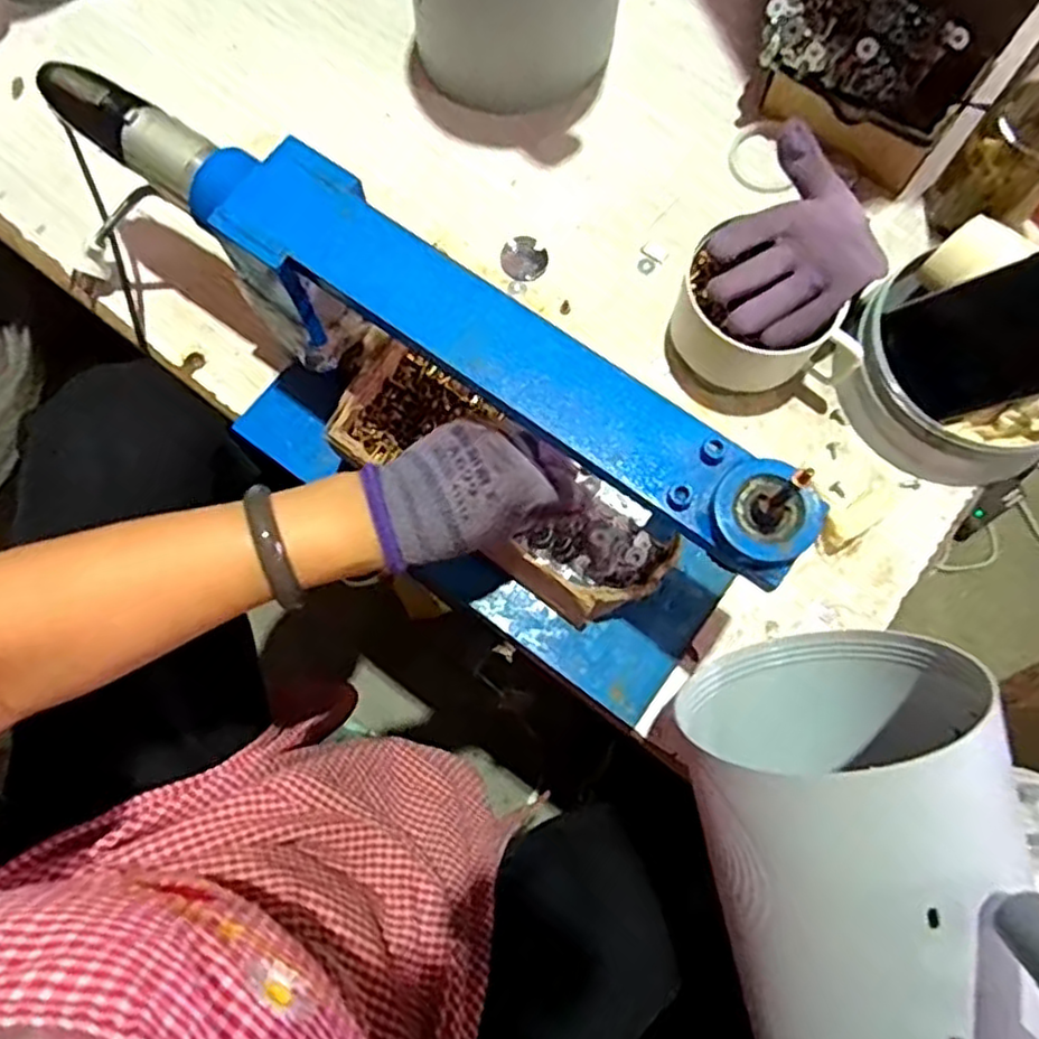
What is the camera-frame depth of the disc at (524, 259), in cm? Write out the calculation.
Edge pixels: (499, 259), (548, 259)
Actual span across the view ≈ 3.9 cm
Span in pixels = 548 − 499 = 49 px
Focal length ≈ 760 px
Distance from the camera = focal length × actual span ÷ span in pixels = 760 × 3.9 ÷ 49 = 60.5 cm
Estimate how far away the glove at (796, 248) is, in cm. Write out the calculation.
Edge pixels: (781, 126), (884, 276)
Actual span across the view ≈ 12.2 cm
Span in pixels = √((884 − 781)² + (276 − 126)²) = 182 px
Distance from the camera = focal length × actual span ÷ span in pixels = 760 × 12.2 ÷ 182 = 50.9 cm
